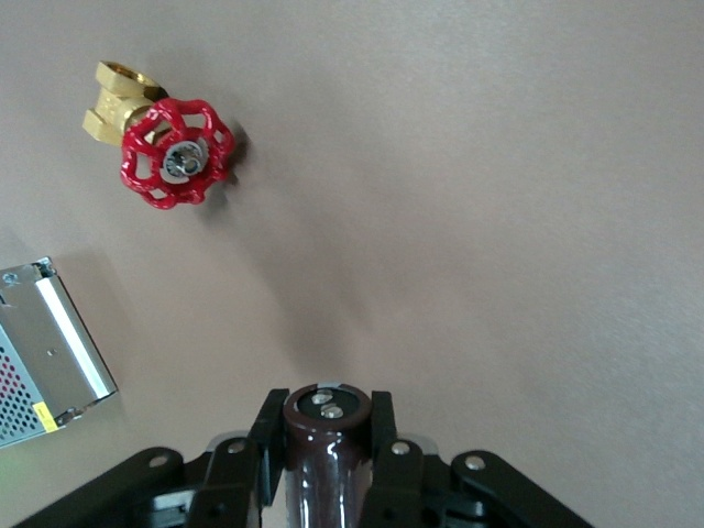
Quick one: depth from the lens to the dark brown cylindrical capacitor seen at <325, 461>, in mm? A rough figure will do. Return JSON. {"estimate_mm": 134}
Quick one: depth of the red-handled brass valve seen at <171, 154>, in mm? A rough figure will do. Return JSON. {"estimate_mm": 177}
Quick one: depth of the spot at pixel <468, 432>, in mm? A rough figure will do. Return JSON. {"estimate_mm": 209}
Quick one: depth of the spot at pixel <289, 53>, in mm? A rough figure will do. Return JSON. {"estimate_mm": 188}
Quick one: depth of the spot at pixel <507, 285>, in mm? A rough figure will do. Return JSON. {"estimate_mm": 186}
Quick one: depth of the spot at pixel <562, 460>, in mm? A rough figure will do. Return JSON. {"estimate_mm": 199}
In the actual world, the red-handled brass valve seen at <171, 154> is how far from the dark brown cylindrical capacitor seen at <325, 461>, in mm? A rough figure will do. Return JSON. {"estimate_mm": 135}
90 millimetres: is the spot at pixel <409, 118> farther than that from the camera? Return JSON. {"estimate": true}
